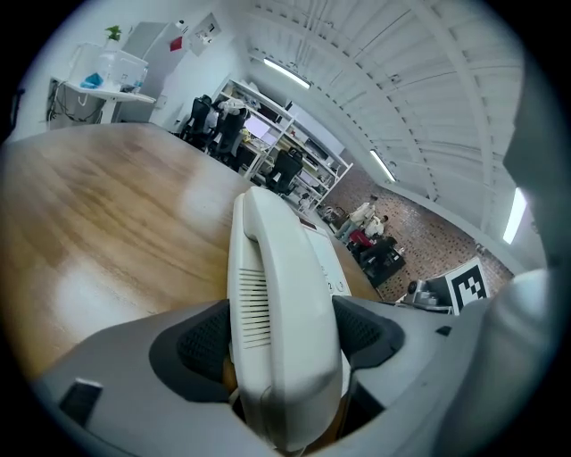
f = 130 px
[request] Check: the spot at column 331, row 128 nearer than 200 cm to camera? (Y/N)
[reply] N.
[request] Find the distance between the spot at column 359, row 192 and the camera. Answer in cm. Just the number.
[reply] 478
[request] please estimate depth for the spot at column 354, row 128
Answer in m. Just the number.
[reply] 2.95
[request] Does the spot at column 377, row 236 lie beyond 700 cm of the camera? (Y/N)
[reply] N.
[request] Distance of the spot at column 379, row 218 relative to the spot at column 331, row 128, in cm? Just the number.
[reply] 297
